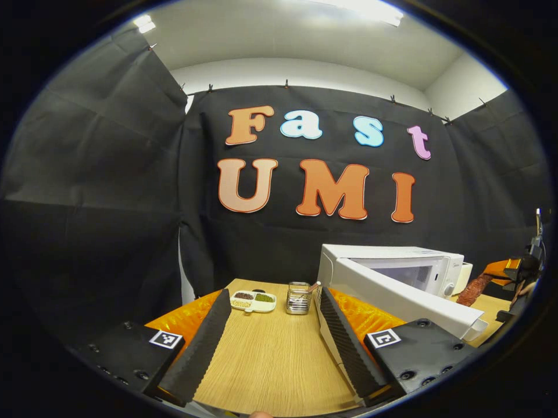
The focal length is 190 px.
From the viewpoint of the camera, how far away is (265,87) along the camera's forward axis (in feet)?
3.384

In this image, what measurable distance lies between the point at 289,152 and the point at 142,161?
75.5 cm

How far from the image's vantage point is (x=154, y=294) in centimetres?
67.3

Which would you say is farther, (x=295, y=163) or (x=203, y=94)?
(x=203, y=94)

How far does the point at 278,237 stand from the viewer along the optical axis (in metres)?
0.914

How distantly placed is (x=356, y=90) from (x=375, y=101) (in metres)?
0.170

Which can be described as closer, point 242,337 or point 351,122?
point 242,337

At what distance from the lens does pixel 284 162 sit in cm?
93.9

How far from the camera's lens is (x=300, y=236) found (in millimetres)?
907

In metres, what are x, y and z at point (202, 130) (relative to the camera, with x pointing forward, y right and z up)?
(1.036, -0.489, 0.579)

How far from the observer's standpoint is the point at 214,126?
39.56 inches

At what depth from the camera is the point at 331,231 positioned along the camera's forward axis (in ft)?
2.963

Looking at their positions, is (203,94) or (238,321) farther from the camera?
(203,94)

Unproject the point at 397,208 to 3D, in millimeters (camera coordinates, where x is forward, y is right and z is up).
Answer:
(891, 661, 9)

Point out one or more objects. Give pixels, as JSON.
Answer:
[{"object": "clear jar", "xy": [299, 298]}, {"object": "wooden table", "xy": [267, 366]}, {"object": "food", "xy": [473, 289]}]

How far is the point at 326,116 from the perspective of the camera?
38.58 inches

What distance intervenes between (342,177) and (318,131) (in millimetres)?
338

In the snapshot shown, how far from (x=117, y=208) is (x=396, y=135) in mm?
1540
